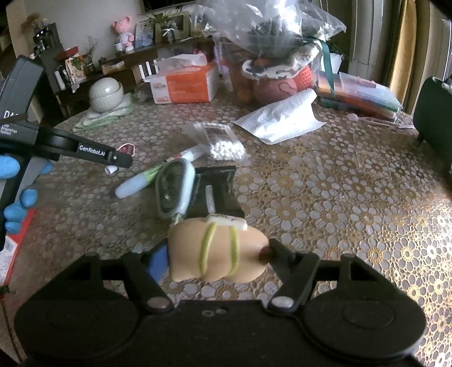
Does the beige squishy toy fit in 2 cm of space side to side? Yes or no?

no

When you look at this picture and think about how far things are from the camera, which would you say is nearer, the black packet or the beige squishy toy?

the beige squishy toy

Along its longest axis, how long is the beige squishy toy, in centimetres? A rough figure will do.

6 cm

Please determine how far apart the black packet near <217, 177> and the beige squishy toy near <214, 247> are. (Unit: centimetres) A rough figure will do.

11 cm

